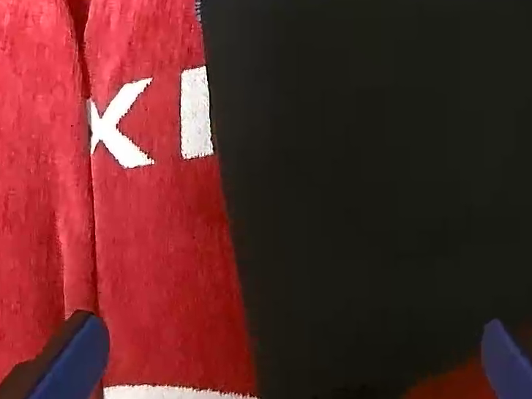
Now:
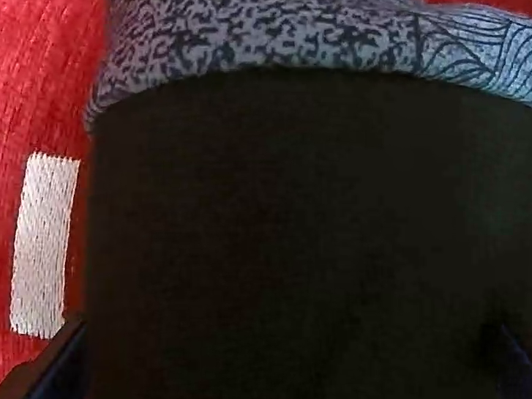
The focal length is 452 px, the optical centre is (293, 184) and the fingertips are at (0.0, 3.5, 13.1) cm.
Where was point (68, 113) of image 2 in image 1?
[197, 48]
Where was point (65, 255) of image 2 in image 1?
[208, 108]
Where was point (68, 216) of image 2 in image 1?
[206, 90]
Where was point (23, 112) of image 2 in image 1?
[174, 55]
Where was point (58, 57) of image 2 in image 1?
[186, 26]
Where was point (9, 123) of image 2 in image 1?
[168, 62]
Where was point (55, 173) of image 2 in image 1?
[197, 75]
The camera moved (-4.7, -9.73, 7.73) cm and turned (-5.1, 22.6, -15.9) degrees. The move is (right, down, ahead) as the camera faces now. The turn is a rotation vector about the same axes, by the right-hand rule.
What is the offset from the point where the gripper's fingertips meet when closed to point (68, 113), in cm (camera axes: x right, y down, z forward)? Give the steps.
Same point in image 1: (197, 48)
Lens distortion: large, but it mostly cancels out here
Corrected for the turn = (197, 48) rotated by (5.1, -22.6, 15.9) degrees = (36, -79)
Parallax in y = -79 - 113 = -192 px
Pixels from centre = -79 - 184 = -263 px
Depth = (focal length · move down - pixels from centre · move ahead) / parallax = (452 · (-9.73) - (-263) · 7.73) / (-192) = (-4397.96 - (-2032.99)) / (-192) = -2364.97 / (-192) = 12.3 cm
Right of the camera ≈ -6.8 cm
Down from the camera ≈ -2.1 cm
From the fingertips = (right, down, depth) - fingertips = (-6.8, -2.1, 12.3) - (0.0, 3.5, 13.1) = (-6.8, -5.6, -0.8) cm
If I closed now, would that point be between the fingertips? no
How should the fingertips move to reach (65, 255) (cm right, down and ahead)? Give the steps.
Same point in image 1: (208, 108)
Lens distortion: large, but it mostly cancels out here
Corrected for the turn = (208, 108) rotated by (5.1, -22.6, 15.9) degrees = (32, -3)
Parallax in y = -3 - 255 = -258 px
Pixels from centre = -3 - 184 = -187 px
Depth = (focal length · move down - pixels from centre · move ahead) / parallax = (452 · (-9.73) - (-187) · 7.73) / (-258) = (-4397.96 - (-1445.51)) / (-258) = -2952.45 / (-258) = 11.4 cm
Right of the camera ≈ -6.4 cm
Down from the camera ≈ 2.0 cm
From the fingertips = (right, down, depth) - fingertips = (-6.4, 2.0, 11.4) - (0.0, 3.5, 13.1) = (-6.4, -1.5, -1.7) cm
If I closed now, would that point be between the fingertips? no
